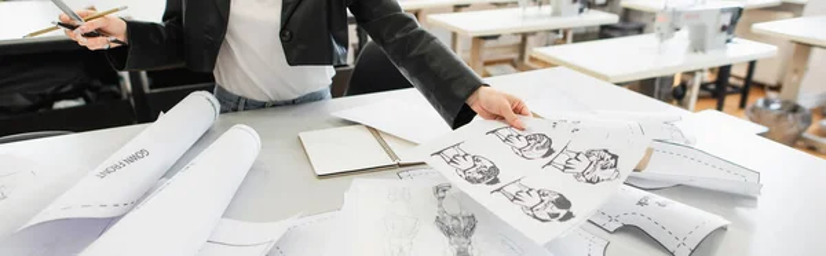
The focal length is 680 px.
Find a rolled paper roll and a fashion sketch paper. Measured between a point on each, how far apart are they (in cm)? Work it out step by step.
Rolled paper roll: pixel (135, 164), depth ~ 92.2 cm
Fashion sketch paper: pixel (538, 169), depth ~ 87.0 cm
Difference across the image ~ 54.0 cm
Depth difference = 92.2 - 87.0 = 5.2 cm
Straight-line distance = sqrt(difference across the image**2 + depth difference**2) = sqrt(54.0**2 + 5.2**2) = 54.2 cm
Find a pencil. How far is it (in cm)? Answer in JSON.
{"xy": [83, 19], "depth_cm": 103.3}
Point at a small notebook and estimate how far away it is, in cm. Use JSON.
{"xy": [354, 150], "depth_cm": 109.7}
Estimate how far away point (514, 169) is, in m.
0.877
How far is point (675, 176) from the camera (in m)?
0.970
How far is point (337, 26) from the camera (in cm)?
122.6
